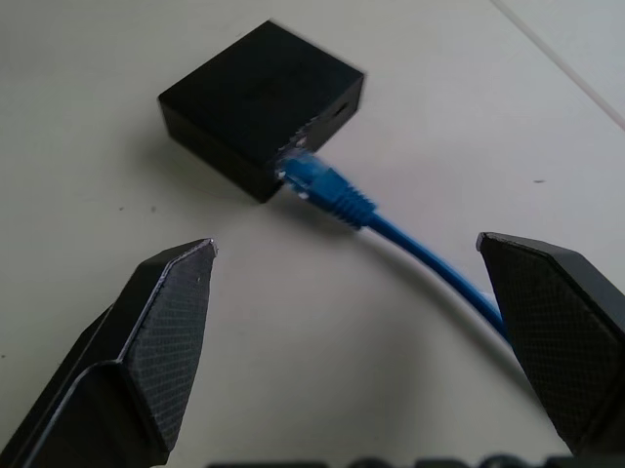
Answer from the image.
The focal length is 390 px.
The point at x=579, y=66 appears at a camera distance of 7.0in.
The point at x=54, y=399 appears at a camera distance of 2.1in.
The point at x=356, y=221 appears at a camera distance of 4.6in.
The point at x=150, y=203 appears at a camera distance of 5.0in.
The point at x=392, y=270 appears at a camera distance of 4.7in.
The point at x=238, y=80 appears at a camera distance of 5.2in.
